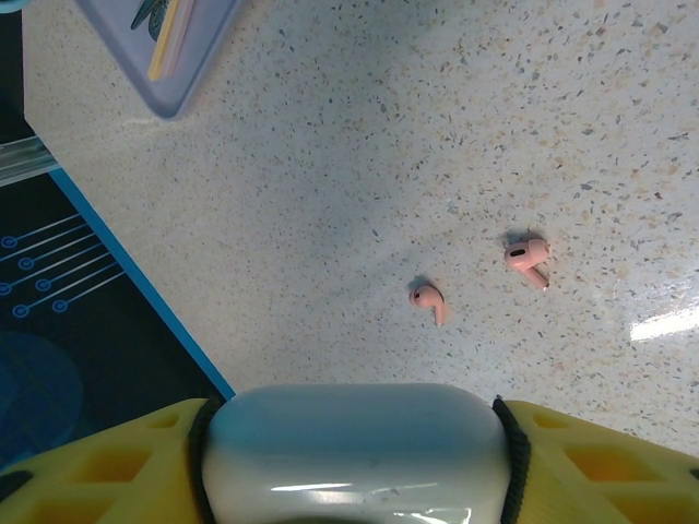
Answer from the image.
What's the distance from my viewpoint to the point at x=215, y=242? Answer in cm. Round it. 43
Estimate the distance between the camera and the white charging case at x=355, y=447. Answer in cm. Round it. 7
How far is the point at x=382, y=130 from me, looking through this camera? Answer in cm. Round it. 26
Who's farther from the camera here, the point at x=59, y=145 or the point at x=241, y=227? point at x=59, y=145
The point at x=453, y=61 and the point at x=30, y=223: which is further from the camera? point at x=30, y=223
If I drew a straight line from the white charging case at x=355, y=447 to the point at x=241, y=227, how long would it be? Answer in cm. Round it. 35
